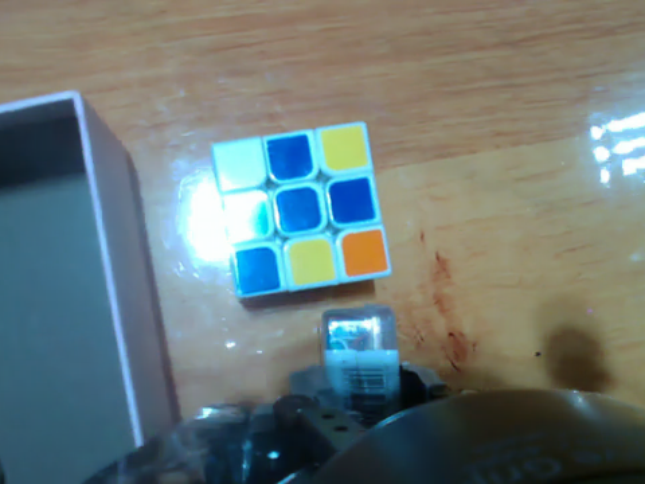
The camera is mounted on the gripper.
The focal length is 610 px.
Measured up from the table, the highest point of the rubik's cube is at 6 cm.
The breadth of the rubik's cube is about 5 cm.
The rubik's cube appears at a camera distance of 21 cm.
